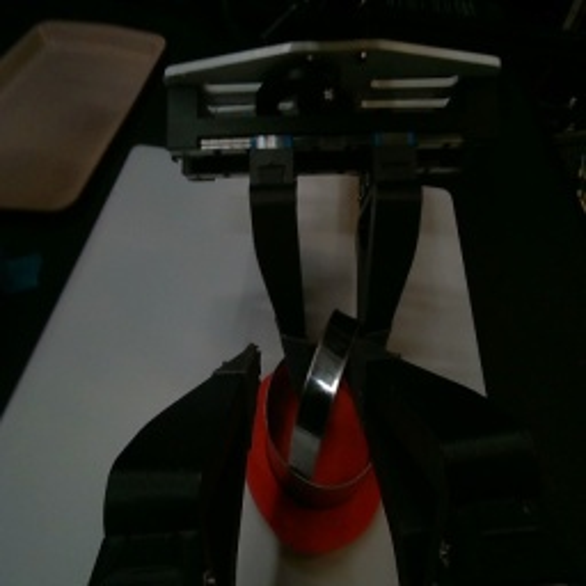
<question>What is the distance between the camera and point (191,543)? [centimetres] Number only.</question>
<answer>6.9</answer>
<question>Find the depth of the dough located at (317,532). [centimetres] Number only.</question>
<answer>15.5</answer>
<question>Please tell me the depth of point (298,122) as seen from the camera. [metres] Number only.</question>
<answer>0.143</answer>
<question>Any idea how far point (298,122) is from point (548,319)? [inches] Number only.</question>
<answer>8.0</answer>
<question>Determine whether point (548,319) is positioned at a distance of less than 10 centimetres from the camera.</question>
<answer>No.</answer>
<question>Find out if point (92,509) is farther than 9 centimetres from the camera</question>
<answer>Yes.</answer>
